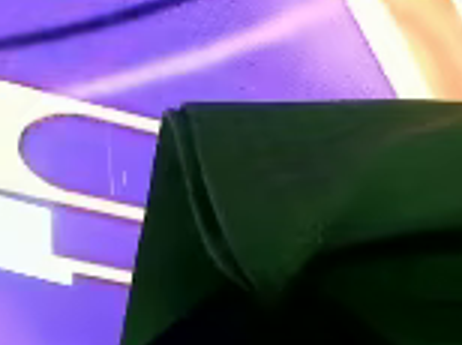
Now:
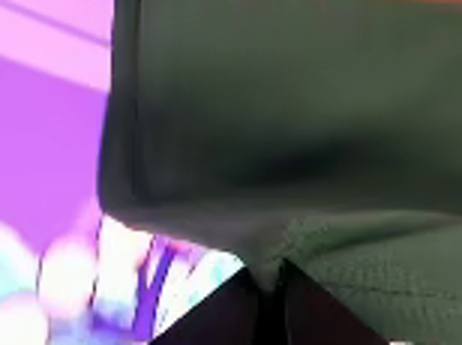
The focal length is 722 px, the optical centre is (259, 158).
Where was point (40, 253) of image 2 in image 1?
out of view
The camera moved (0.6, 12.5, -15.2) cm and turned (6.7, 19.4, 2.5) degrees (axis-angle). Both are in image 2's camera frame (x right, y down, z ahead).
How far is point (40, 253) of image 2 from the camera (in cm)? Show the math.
Same point in image 1: out of view, so can't triangulate
Depth by eye ≈ 38.7 cm
